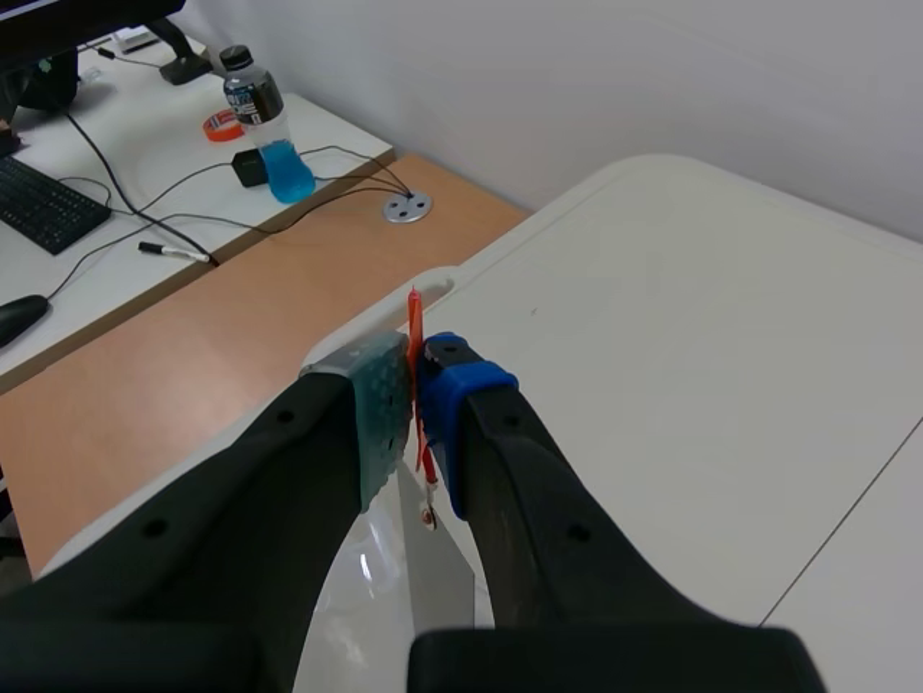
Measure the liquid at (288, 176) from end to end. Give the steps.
Real size ≈ 9.2 cm
Endpoints: (272, 143), (301, 200)
Size in pixels = sqrt((301 - 272)^2 + (200 - 143)^2) = 64 px
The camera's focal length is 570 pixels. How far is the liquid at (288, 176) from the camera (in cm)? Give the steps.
Distance = focal length * real size / size in pixels = 570 * 9.2 / 64 = 81.9 cm
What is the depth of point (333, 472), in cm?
9.5
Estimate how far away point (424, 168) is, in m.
0.91
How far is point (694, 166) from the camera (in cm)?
44.9
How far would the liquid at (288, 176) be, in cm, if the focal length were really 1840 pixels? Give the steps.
Distance = focal length * real size / size in pixels = 1840 * 9.2 / 64 = 264.5 cm
